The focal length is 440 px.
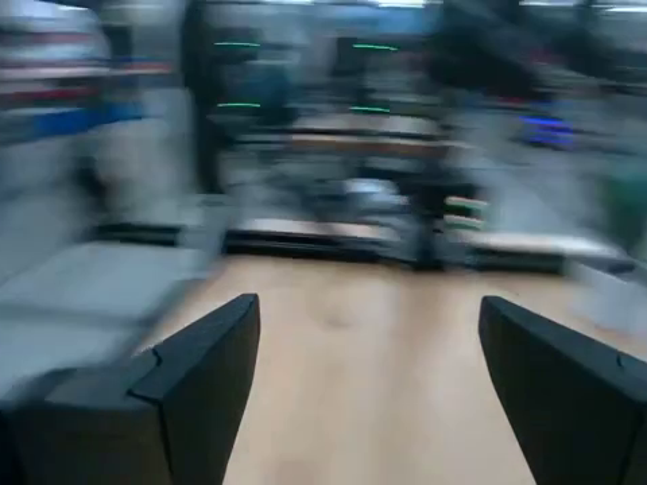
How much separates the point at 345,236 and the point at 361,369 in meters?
0.339

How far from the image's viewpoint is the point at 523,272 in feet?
2.382

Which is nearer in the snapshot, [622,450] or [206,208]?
[622,450]

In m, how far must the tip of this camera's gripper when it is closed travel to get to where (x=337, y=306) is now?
0.513

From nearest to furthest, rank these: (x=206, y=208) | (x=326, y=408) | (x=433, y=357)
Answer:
(x=326, y=408), (x=433, y=357), (x=206, y=208)

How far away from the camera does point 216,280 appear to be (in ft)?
2.243

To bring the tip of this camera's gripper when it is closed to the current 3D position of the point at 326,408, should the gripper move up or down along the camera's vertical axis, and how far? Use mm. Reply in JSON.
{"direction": "down", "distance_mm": 147}

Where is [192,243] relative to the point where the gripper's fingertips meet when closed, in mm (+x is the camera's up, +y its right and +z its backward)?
(17, -228, -612)

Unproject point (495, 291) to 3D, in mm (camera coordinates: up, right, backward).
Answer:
(-75, 263, -661)

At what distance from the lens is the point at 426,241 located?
2.387 ft

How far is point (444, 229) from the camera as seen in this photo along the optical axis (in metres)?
0.730

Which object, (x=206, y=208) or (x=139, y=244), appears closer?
(x=206, y=208)

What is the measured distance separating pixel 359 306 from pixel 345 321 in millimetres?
45

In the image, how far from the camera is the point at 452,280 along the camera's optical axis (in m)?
0.692

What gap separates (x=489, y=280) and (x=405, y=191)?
19.9cm

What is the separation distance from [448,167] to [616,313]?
31.3 centimetres

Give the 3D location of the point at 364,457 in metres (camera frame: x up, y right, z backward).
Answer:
(-0.186, 0.036, -0.378)

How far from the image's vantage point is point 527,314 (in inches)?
3.61

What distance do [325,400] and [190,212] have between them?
42.0cm

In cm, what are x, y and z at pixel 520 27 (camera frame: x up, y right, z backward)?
(20.5, 18.9, -40.9)

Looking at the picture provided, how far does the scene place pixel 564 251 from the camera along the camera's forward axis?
0.763 m

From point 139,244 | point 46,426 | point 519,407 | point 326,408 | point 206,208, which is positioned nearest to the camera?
point 46,426

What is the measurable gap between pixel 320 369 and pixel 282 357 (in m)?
0.049

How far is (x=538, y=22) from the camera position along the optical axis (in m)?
0.404

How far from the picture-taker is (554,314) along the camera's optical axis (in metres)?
0.599

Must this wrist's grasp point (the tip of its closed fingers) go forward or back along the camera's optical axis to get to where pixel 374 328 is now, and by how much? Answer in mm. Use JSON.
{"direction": "forward", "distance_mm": 458}
